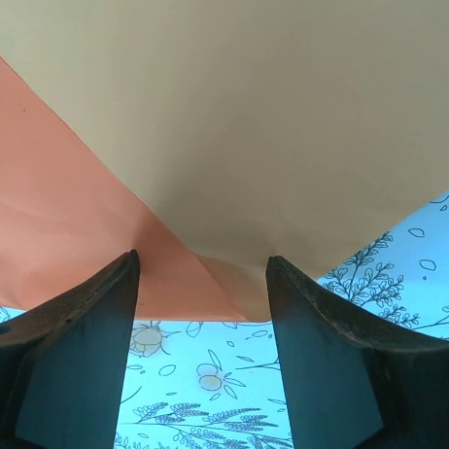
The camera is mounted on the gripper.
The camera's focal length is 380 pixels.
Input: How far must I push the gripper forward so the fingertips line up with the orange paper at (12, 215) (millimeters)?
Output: Approx. 15 mm.
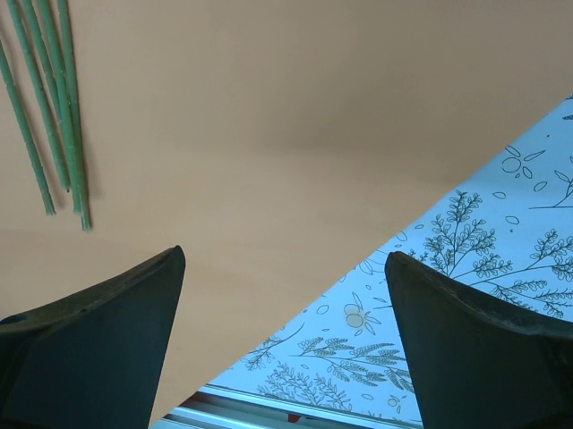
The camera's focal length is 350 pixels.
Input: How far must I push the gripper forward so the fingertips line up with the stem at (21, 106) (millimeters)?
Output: Approx. 132 mm.
